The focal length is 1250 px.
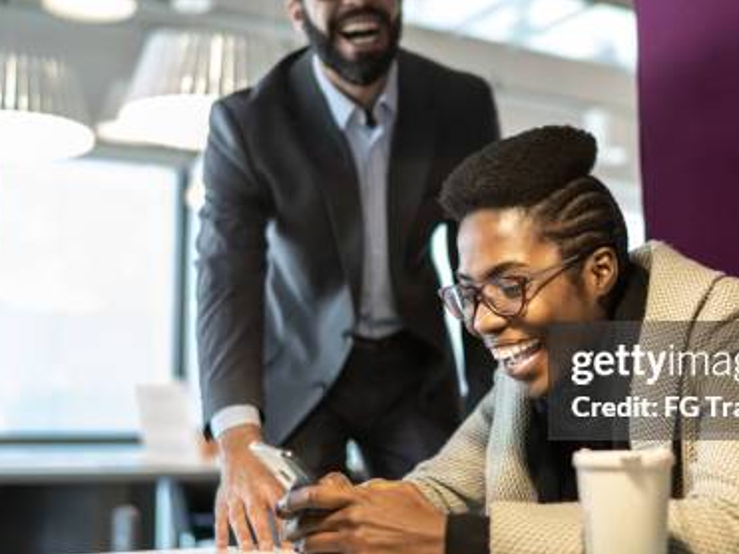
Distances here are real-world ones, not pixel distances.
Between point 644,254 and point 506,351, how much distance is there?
24 centimetres

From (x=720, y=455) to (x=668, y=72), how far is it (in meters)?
1.11

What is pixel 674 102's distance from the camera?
2.14 metres

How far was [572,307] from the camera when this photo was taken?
1.42 meters

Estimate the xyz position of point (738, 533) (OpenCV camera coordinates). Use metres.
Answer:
(0.34, 0.23, 1.13)

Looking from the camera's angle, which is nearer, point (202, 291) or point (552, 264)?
point (552, 264)

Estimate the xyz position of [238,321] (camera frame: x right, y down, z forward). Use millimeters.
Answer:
(-218, 74, 2096)

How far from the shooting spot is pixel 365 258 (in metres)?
2.17

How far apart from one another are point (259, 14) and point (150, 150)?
1.09 m

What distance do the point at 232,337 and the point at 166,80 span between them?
7.20ft

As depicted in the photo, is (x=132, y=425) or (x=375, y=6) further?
(x=132, y=425)

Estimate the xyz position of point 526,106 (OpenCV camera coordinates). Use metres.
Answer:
(1.13, -1.22, 8.91)

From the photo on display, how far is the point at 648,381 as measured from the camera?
1.32m

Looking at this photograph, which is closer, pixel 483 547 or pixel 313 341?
pixel 483 547

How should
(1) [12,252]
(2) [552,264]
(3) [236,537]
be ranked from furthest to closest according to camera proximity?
(1) [12,252] → (3) [236,537] → (2) [552,264]

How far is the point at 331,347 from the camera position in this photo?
211 cm

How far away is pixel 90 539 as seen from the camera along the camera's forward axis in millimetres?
4476

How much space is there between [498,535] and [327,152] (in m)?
1.16

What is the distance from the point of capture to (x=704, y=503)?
1.16 meters

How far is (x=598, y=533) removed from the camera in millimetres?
1024

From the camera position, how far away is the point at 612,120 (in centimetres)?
923

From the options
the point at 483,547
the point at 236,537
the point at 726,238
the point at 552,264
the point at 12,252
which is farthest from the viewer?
the point at 12,252

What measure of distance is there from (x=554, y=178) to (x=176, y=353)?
6.74 m
